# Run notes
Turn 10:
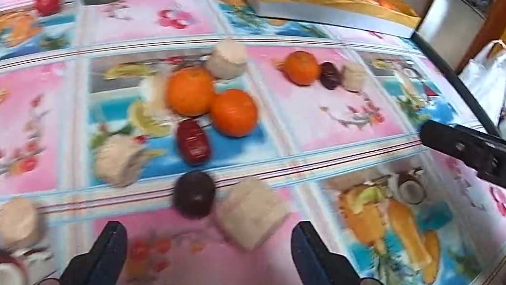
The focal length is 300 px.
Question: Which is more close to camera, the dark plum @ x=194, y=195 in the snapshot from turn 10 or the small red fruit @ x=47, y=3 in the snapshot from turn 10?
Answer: the dark plum

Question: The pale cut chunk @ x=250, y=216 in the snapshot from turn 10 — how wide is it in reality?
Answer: 3.6 cm

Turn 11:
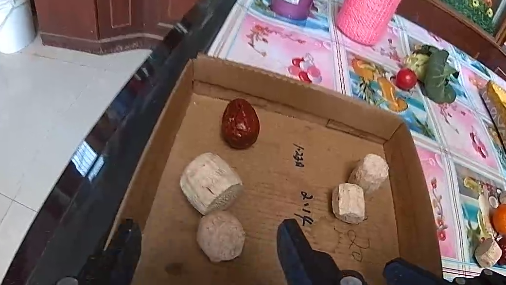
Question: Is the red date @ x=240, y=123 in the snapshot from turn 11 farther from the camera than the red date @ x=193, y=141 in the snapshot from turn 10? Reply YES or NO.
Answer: YES

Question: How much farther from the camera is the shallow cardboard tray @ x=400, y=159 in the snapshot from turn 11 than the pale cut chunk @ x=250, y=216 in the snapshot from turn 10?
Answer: 8.0 cm

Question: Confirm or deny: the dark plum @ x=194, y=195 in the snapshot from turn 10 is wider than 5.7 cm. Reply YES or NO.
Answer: NO

